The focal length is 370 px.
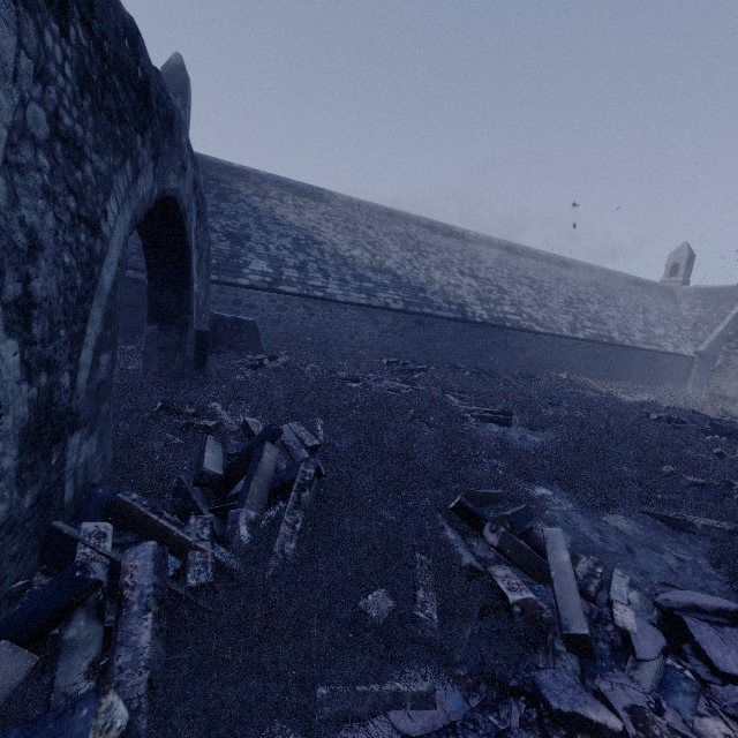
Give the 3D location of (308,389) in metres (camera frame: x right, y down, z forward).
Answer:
(-1.42, 0.47, 8.68)

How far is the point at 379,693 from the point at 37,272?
3140 millimetres

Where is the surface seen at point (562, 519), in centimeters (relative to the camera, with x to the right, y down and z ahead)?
(257, 201, 492)

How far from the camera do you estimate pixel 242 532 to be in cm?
320

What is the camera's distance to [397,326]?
1753cm

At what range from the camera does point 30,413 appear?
2.18 m

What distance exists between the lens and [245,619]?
2350mm

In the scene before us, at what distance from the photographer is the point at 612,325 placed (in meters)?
24.7

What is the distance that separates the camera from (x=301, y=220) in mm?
18469

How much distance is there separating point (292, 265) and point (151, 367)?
383 inches

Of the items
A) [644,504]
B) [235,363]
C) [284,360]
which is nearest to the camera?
[644,504]

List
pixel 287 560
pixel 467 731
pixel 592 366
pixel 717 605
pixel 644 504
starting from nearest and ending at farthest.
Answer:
pixel 467 731
pixel 287 560
pixel 717 605
pixel 644 504
pixel 592 366

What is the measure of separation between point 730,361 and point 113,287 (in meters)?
26.7

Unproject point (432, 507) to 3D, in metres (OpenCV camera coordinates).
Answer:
(0.76, 1.65, 4.39)

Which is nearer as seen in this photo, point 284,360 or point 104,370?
point 104,370

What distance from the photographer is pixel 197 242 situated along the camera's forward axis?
770 centimetres

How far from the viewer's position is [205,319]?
1055cm

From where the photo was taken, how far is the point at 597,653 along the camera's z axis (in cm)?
278

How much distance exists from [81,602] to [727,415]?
64.7ft

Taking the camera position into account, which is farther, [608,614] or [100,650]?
[608,614]

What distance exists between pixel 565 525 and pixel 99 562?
500 cm

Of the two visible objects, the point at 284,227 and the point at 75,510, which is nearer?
the point at 75,510

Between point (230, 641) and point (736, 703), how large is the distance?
3350 mm
